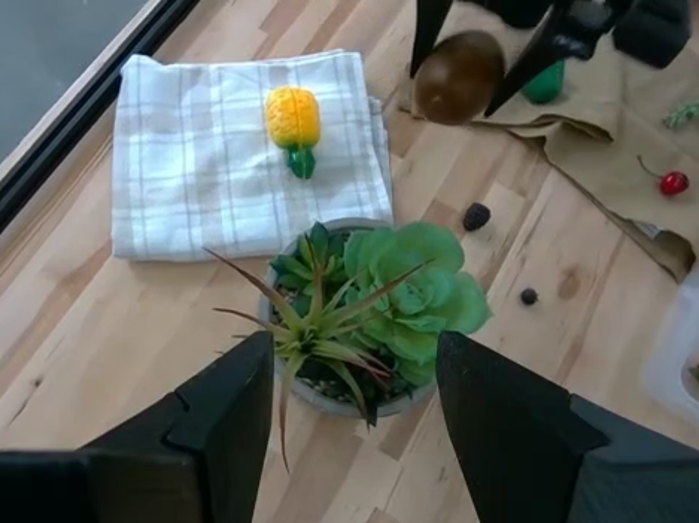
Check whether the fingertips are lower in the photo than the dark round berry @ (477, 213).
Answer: Yes
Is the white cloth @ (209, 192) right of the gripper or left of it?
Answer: Left
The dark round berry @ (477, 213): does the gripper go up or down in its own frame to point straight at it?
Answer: Down
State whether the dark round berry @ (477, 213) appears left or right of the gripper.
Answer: Right
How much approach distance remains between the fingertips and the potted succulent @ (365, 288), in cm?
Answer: 16.5cm
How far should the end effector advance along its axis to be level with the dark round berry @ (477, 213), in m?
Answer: 0.346m
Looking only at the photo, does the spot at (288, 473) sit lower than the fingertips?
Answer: Yes
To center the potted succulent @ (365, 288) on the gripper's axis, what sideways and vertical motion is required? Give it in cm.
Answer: Right by 1.6cm, then down by 4.9cm
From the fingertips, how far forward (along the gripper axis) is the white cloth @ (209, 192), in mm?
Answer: 336mm
